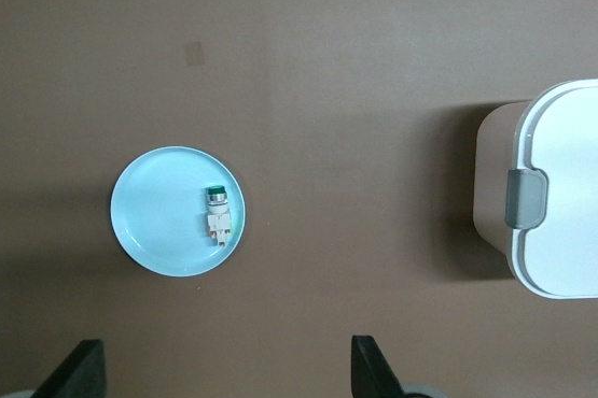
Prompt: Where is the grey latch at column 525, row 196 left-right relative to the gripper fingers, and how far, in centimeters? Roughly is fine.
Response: 29 cm to the right

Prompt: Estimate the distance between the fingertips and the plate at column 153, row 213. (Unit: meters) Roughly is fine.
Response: around 0.44 m

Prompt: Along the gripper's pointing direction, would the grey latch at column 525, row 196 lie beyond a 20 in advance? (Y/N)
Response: N

